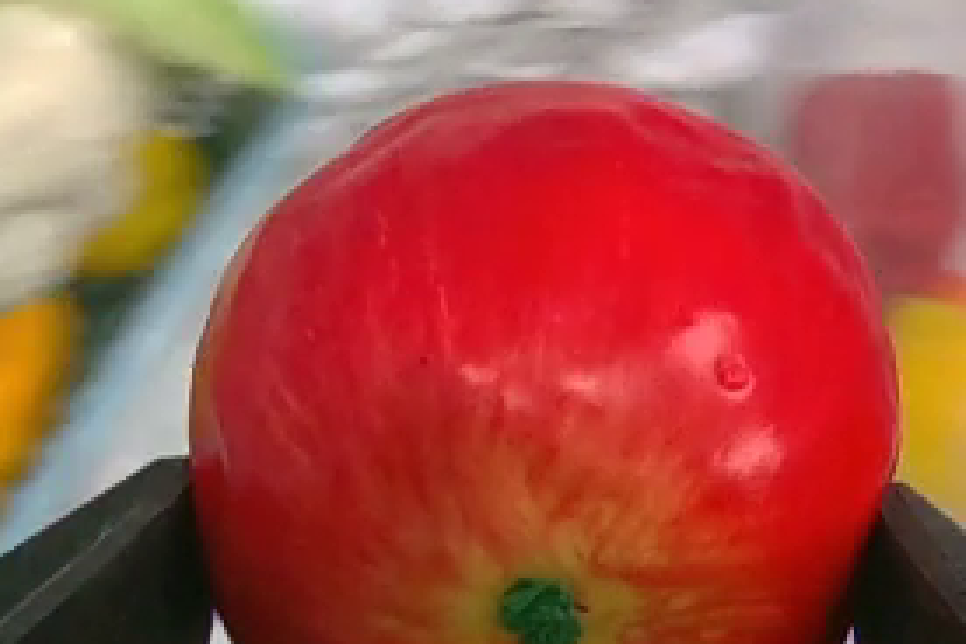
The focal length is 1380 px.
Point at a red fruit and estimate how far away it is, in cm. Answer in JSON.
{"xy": [547, 439], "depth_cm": 11.6}
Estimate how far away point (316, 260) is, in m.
0.124
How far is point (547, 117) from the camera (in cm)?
13.1
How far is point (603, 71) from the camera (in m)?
0.502
